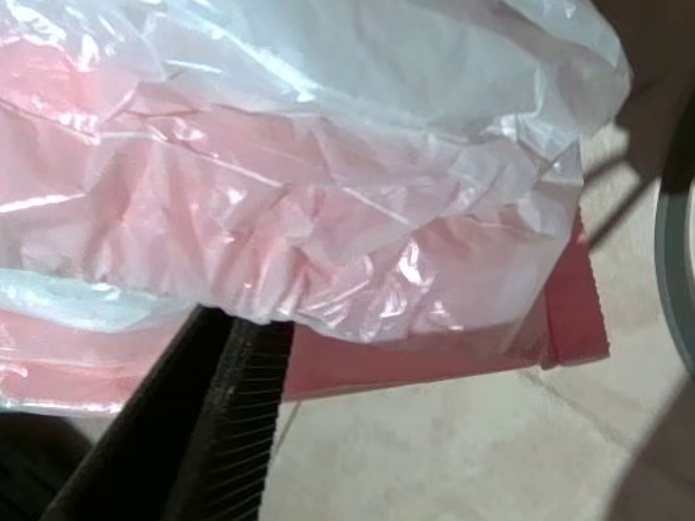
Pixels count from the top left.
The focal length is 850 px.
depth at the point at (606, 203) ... 0.38 m.
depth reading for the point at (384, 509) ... 0.49 m.
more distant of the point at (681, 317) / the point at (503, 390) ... The point at (503, 390).
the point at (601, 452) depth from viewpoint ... 0.41 m.
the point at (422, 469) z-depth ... 0.47 m.
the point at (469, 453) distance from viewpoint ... 0.45 m.
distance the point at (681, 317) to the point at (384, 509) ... 0.22 m.
